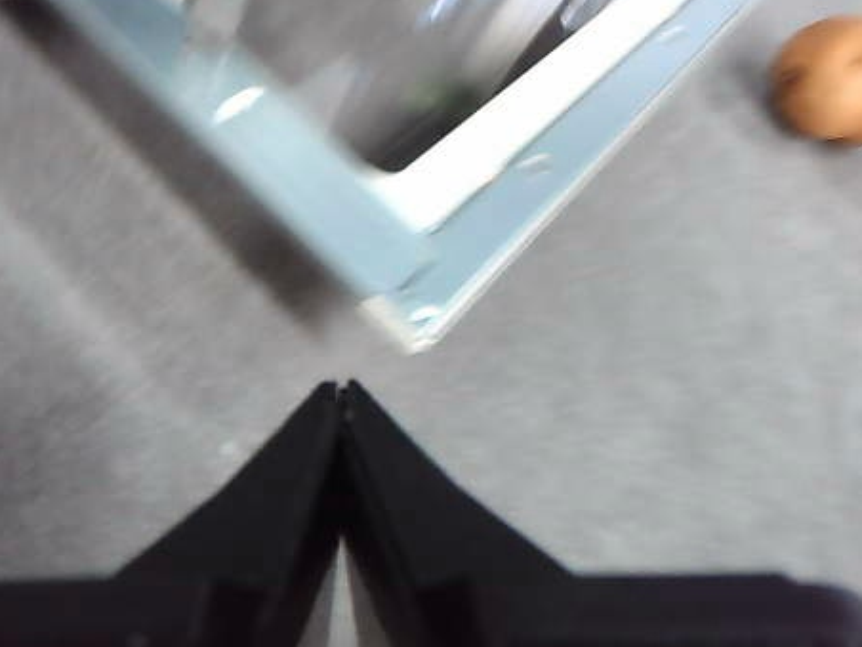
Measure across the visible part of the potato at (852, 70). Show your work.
Actual size ~ 5.9 cm
Edges: (852, 18), (852, 142)
Size in pixels = 142 - 18 = 124 px
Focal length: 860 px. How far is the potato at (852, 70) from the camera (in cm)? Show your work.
Distance = focal length * actual size / size in pixels = 860 * 5.9 / 124 = 40.9 cm
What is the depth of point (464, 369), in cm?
28.2
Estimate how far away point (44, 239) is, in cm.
24.7
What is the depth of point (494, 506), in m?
0.261
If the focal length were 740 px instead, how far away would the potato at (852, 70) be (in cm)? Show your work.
Distance = focal length * actual size / size in pixels = 740 * 5.9 / 124 = 35.2 cm
